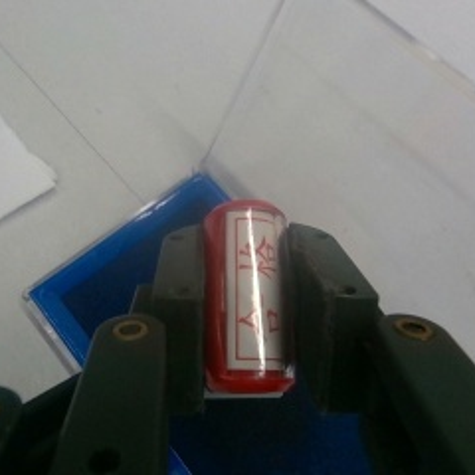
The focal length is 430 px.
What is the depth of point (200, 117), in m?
0.208
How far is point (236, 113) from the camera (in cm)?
21.0
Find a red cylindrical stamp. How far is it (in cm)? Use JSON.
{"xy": [246, 321], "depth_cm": 8.7}
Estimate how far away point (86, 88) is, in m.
0.211
